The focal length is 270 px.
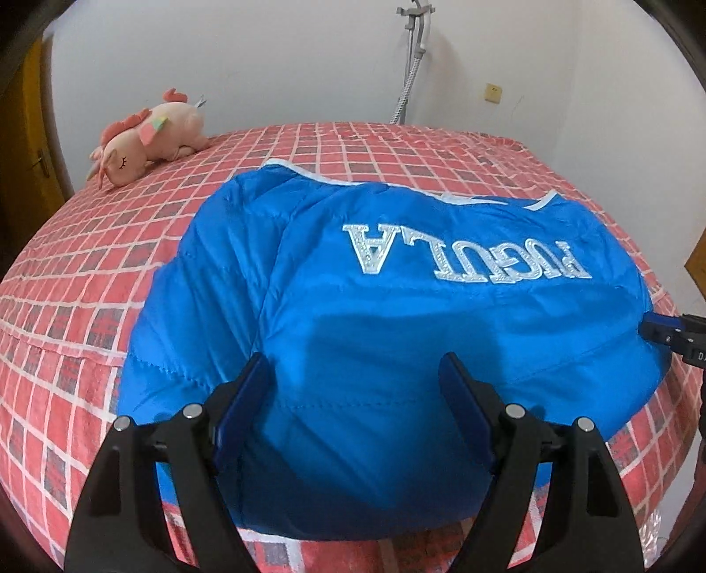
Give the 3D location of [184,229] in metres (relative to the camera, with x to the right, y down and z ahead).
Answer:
(-0.199, -0.071, 0.268)

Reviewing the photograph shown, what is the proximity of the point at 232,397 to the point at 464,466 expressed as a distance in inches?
3.61

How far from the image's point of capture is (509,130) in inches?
40.24

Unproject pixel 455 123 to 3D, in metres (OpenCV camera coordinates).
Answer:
(0.464, -0.767, 1.013)

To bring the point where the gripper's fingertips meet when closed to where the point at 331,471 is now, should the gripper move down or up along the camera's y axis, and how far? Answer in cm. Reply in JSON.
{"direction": "down", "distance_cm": 3.3}

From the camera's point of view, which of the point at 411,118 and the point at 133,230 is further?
the point at 411,118

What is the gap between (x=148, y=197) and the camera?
0.341 meters

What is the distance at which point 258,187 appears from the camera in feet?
0.643

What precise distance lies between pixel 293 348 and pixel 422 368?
2.34 inches

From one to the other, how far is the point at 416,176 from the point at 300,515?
433 millimetres

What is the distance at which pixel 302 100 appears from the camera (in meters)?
0.886

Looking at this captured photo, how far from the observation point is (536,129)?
1.001 metres

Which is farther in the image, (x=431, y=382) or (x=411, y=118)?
(x=411, y=118)

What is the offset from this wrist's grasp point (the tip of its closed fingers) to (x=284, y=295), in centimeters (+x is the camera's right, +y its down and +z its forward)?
(-3.7, -3.2, 1.2)

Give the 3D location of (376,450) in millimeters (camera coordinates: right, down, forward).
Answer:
(8, 61, 90)

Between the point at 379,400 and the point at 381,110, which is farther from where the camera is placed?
the point at 381,110

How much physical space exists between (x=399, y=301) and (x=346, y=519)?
0.352 ft

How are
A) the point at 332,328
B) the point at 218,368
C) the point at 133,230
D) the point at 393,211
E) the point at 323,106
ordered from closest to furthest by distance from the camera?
the point at 218,368
the point at 332,328
the point at 393,211
the point at 133,230
the point at 323,106

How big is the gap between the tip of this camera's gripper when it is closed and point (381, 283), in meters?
0.045

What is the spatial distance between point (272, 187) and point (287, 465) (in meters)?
0.196

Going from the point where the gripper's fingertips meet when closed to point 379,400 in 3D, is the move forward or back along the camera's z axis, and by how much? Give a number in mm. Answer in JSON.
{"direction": "back", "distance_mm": 25}

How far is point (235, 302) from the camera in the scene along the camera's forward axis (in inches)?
5.18

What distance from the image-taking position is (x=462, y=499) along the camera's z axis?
0.076 m

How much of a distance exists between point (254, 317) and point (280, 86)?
1.109 metres

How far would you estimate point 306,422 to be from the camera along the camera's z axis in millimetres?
97

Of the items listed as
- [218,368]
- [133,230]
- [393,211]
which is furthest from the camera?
[133,230]

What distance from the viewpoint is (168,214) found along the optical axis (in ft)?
0.964
